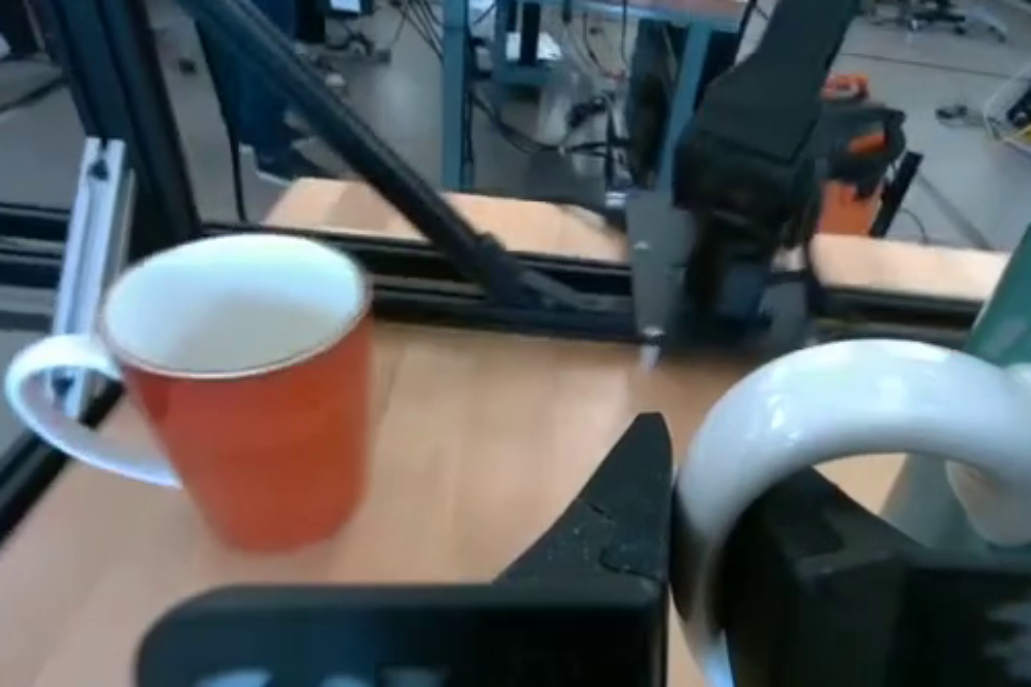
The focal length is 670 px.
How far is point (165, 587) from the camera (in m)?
0.282
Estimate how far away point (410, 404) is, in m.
0.385
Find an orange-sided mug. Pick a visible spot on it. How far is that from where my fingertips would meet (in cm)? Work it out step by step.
Where the fingertips would meet: pixel (671, 455), depth: about 10.9 cm
Orange-sided mug: pixel (231, 340), depth: about 24.0 cm
Forward = object depth - fingertip depth = 24.0 - 10.9 = 13.1 cm
Right of the fingertips: about -14.6 cm
Down from the fingertips: about -1.9 cm
Total distance = sqrt(forward^2 + right^2 + down^2) = sqrt(13.1^2 + (-14.6)^2 + (-1.9)^2) = 19.7 cm
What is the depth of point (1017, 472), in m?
0.077
